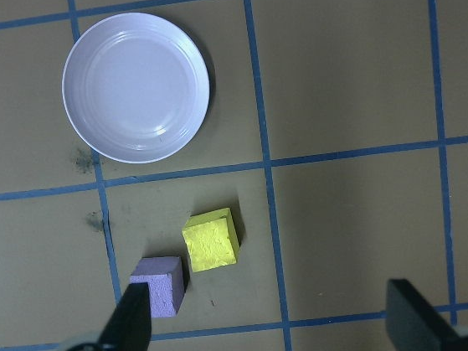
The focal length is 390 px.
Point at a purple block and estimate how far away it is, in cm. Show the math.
Location: (160, 286)
Edges: (154, 257), (160, 318)
Apparent size = sqrt((160 - 154)**2 + (318 - 257)**2) = 61 px
True size ~ 8.3 cm
Depth = focal length * true size / apparent size = 390 * 8.3 / 61 = 53.1 cm
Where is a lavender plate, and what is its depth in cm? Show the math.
Location: (136, 88)
Edges: (136, 12), (136, 163)
Apparent size = 163 - 12 = 151 px
True size ~ 20.1 cm
Depth = focal length * true size / apparent size = 390 * 20.1 / 151 = 51.9 cm
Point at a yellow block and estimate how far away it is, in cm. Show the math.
Location: (211, 241)
Edges: (204, 213), (217, 267)
Apparent size = sqrt((217 - 204)**2 + (267 - 213)**2) = 56 px
True size ~ 7.3 cm
Depth = focal length * true size / apparent size = 390 * 7.3 / 56 = 50.8 cm
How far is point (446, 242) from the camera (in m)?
0.55
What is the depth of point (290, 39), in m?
0.53
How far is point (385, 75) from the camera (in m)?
0.53
